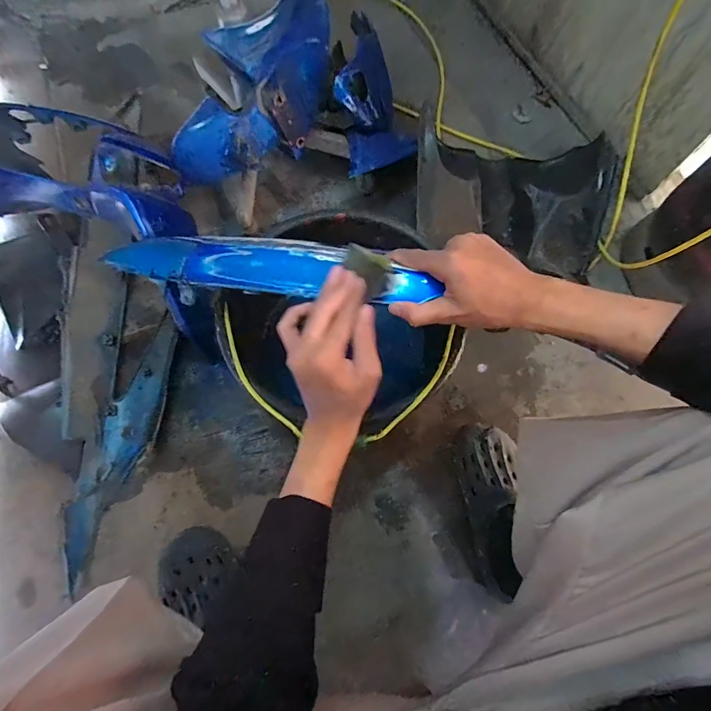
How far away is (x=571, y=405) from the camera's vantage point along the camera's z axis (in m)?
0.755

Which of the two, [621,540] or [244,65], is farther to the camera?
[244,65]

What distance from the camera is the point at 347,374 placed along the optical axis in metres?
0.372

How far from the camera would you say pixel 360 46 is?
85.5cm

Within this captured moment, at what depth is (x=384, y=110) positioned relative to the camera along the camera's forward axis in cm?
89.5

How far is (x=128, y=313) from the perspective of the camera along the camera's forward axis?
2.561ft

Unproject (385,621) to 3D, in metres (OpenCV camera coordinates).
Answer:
(0.049, 0.431, 0.640)

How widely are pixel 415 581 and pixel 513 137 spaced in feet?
3.507

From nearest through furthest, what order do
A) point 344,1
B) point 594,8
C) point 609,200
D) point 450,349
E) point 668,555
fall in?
point 668,555
point 450,349
point 609,200
point 594,8
point 344,1

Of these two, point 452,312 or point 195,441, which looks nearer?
point 452,312

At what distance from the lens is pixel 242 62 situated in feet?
2.069

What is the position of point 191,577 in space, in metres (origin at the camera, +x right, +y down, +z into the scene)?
(-0.245, 0.332, 0.590)

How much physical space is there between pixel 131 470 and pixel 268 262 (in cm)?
49.9

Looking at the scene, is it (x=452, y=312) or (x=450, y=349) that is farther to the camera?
(x=450, y=349)

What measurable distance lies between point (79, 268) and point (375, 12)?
112.3 cm

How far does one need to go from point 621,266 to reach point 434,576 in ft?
2.321

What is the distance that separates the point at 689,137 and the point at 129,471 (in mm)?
1284

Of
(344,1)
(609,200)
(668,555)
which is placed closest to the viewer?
(668,555)

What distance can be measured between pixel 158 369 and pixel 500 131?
3.434ft

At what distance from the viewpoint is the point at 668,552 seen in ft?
0.967

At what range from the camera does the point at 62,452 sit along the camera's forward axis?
0.680 m

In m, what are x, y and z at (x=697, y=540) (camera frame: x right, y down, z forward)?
(0.243, 0.132, 0.281)

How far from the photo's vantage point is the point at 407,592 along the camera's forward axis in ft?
2.157
